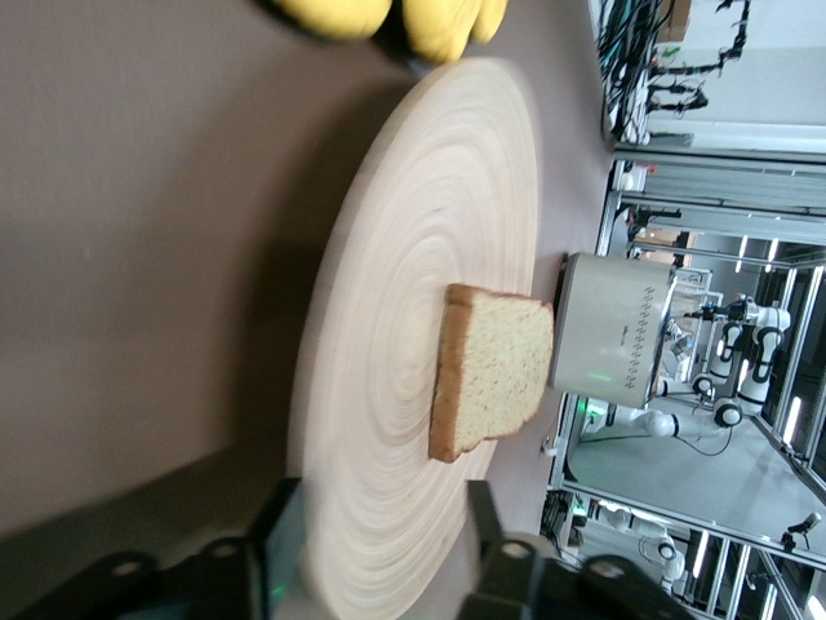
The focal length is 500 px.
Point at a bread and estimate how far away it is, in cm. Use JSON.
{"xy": [497, 335], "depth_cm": 33.5}
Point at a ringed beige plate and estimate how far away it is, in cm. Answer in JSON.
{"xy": [440, 209], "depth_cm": 26.3}
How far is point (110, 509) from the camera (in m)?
0.140
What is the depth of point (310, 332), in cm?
15.0
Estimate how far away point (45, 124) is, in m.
0.108
